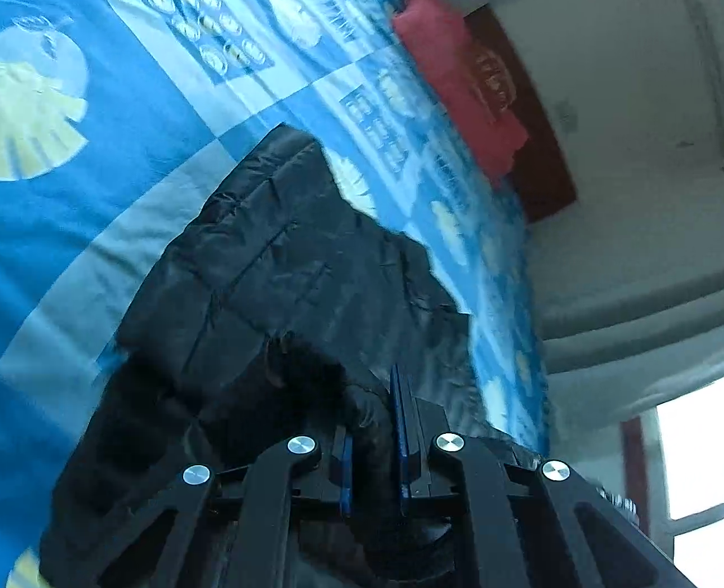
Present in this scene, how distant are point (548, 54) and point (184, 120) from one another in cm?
161.4

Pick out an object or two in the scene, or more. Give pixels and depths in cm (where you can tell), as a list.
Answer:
- blue patterned bedspread (37,186)
- black quilted puffer jacket (282,275)
- red pillow (462,86): 100.8 cm
- dark wooden headboard (539,168): 145.6 cm

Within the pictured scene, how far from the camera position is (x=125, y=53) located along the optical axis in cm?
15.9

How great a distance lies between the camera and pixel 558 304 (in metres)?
1.090

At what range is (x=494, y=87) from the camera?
104.6 centimetres

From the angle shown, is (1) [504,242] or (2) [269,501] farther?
(1) [504,242]

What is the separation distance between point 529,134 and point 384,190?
1324 mm

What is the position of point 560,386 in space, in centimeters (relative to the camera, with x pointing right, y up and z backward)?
(56.8, -26.9, -85.3)

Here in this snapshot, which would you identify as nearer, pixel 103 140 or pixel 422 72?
pixel 103 140

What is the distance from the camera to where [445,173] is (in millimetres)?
730

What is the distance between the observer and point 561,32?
99.6 centimetres

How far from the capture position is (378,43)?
26.08 inches

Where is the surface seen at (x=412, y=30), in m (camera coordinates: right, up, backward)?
(0.158, 0.872, -0.892)

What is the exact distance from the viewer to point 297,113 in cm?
32.5

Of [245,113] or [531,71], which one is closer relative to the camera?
[245,113]

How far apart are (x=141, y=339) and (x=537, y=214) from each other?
1835mm

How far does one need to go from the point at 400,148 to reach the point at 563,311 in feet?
2.836

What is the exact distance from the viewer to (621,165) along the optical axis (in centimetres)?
133.0
